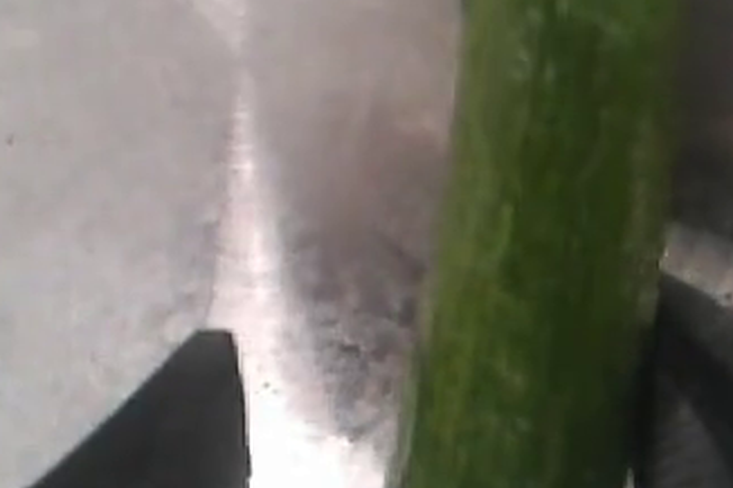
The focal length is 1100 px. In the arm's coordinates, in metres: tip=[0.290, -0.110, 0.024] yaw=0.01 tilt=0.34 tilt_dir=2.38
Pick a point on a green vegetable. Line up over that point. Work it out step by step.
Green vegetable: at (507, 475)
Going straight down, the gripper lands at: (446, 411)
Gap right in the picture ≈ 0.010 m
Gap up in the picture ≈ 0.002 m
Picture right, in the arm's axes = (cos(yaw), sin(yaw)) = (cos(0.01), sin(0.01)) = (1.000, 0.010)
Picture up, in the arm's axes = (-sin(yaw), cos(yaw)) = (-0.010, 1.000)
Move = gap right * picture right + gap up * picture up = 0.010 * (1.000, 0.010) + 0.002 * (-0.010, 1.000) = (0.010, 0.002) m
New position = tip + move = (0.290, -0.110) + (0.010, 0.002) = (0.300, -0.108) m
Length of the move = sqrt(0.010^2 + 0.002^2) = 0.010 m
Lined up already (within 0.02 m)? 0.010 < 0.02, so yes
